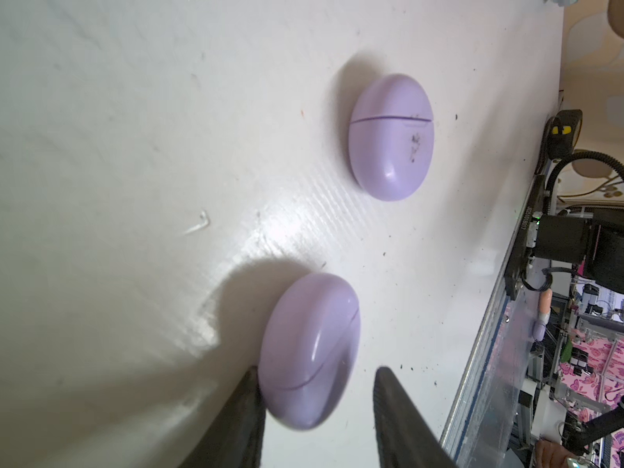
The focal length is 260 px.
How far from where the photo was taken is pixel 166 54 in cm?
6.3

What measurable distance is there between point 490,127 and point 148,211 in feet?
0.886

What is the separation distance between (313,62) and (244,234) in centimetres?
6.1

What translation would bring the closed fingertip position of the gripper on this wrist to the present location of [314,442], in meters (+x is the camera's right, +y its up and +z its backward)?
(-0.001, -0.045, -0.034)

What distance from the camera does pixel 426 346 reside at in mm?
202

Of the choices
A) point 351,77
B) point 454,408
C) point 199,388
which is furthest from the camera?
point 454,408

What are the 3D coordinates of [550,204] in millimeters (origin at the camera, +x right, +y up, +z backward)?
(426, 49, -449)

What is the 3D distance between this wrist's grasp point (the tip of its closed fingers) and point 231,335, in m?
0.035

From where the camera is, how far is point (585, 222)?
33.4 centimetres

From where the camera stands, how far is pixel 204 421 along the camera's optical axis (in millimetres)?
88

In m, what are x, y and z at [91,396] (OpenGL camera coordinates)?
(-0.054, -0.038, -0.067)

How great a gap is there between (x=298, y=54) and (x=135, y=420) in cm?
11.3

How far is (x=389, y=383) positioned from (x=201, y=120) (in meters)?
0.091

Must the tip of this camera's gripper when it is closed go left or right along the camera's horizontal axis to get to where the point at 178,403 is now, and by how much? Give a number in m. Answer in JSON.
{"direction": "left", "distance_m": 0.043}

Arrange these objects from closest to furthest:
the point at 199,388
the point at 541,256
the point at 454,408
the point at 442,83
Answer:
1. the point at 199,388
2. the point at 442,83
3. the point at 454,408
4. the point at 541,256

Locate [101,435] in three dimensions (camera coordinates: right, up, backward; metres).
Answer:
(-0.054, -0.048, -0.069)

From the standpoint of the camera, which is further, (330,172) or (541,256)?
(541,256)

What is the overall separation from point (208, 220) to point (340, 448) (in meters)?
0.141

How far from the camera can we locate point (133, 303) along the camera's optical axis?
0.226 ft

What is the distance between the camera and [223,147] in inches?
2.98

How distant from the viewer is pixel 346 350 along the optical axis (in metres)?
0.092

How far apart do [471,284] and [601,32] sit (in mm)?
514

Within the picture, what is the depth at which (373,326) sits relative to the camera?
146 mm

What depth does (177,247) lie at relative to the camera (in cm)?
7.3

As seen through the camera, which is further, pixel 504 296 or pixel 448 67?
pixel 504 296

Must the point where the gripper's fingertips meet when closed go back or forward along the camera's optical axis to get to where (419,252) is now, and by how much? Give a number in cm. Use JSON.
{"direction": "forward", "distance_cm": 7.3}

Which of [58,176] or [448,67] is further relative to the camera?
[448,67]
